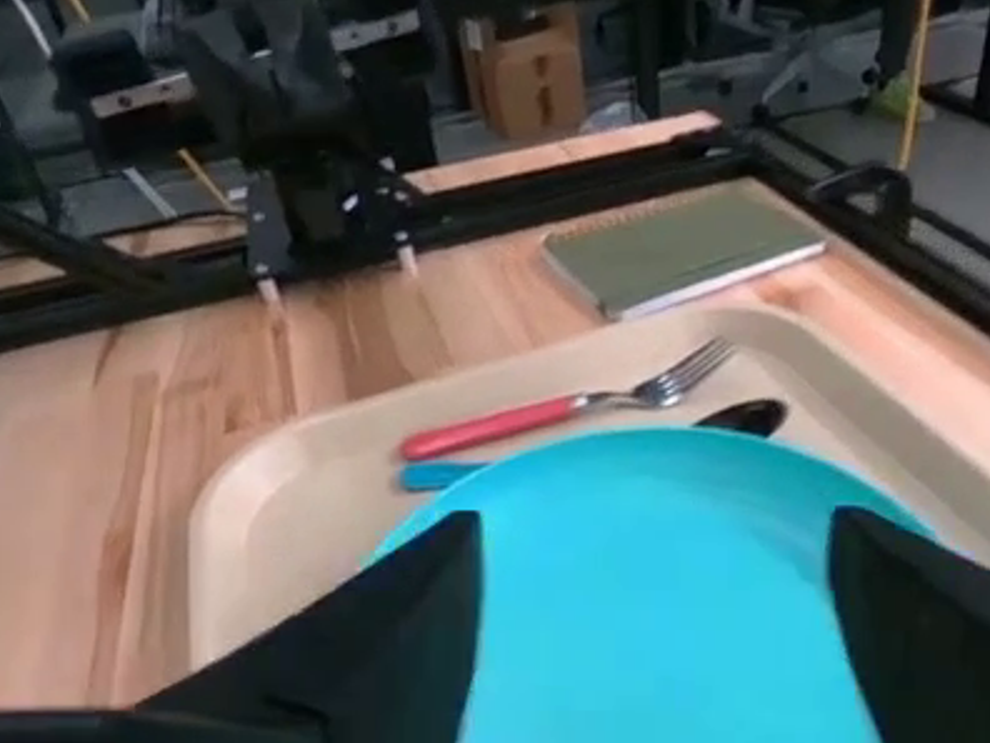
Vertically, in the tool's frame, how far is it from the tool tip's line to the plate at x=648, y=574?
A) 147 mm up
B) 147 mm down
B)
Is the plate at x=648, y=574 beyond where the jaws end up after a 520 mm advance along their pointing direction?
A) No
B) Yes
A)
